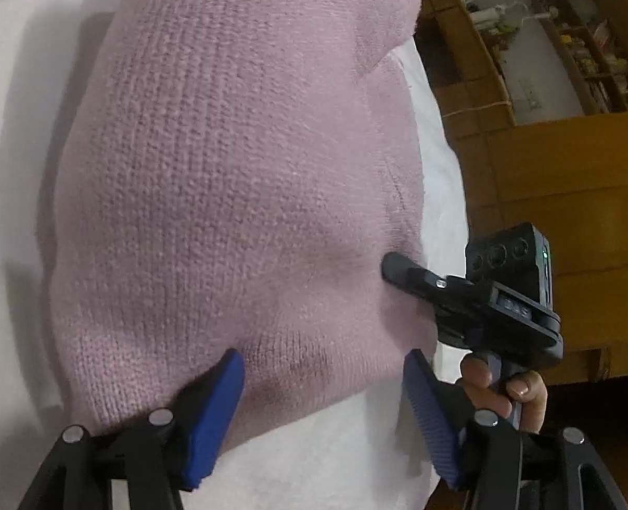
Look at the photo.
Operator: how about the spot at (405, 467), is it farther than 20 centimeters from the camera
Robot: Yep
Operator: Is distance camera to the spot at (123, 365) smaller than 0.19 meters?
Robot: Yep
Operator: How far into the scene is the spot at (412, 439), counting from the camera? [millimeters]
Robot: 257
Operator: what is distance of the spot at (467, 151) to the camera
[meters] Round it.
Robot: 1.41
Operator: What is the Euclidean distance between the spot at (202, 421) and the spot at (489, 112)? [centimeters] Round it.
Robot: 173
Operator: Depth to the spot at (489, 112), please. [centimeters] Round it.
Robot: 132
